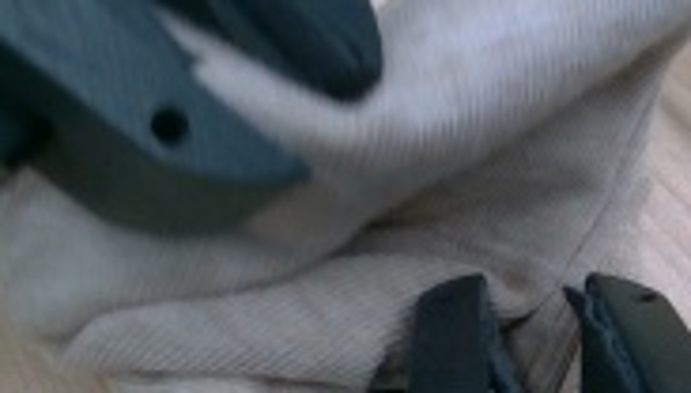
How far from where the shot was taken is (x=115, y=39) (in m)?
0.066

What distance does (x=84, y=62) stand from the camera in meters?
0.064

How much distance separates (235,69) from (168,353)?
1.11 inches

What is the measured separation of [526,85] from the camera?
0.071m

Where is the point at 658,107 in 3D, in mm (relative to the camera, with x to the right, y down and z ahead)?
(54, -15, 138)

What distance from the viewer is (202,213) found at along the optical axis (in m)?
0.072

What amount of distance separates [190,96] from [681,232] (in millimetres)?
88

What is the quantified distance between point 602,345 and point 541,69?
28mm

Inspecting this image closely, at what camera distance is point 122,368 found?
8.4cm

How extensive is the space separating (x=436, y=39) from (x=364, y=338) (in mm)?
29

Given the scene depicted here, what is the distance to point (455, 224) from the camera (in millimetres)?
84

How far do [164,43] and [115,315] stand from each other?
0.030 metres

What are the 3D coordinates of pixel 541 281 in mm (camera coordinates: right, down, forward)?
(21, 9, 87)

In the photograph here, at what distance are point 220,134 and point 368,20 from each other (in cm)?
1.8

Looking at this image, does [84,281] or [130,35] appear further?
[84,281]

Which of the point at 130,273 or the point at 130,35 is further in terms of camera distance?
the point at 130,273

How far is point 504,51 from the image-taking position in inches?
2.79

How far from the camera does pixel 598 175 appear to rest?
0.276ft

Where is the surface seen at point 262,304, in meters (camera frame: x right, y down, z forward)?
(-0.008, 0.010, 0.080)

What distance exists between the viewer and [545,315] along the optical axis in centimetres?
8.8
